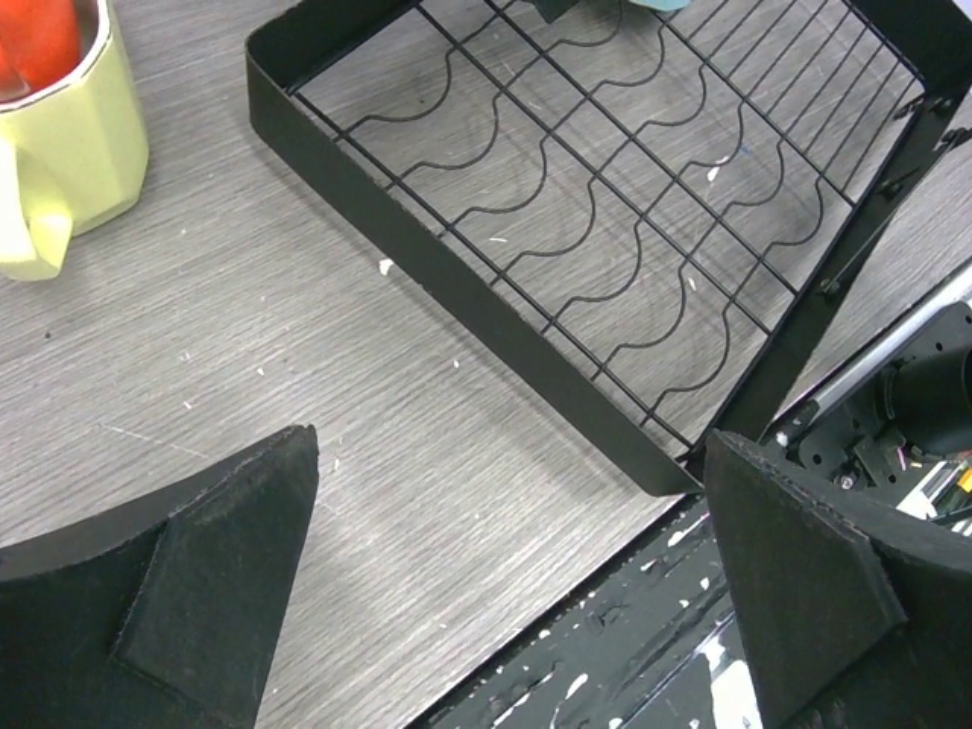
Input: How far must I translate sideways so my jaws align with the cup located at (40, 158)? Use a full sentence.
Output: The horizontal offset in the image from the tool tip to the cup located at (40, 158) is 0.164 meters left.
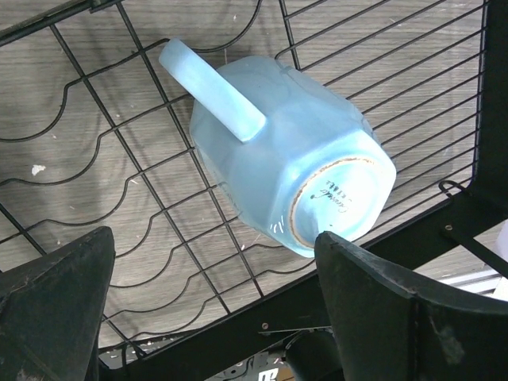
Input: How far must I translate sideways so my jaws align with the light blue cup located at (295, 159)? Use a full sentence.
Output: The horizontal offset in the image from the tool tip to the light blue cup located at (295, 159) is 0.033 meters right.
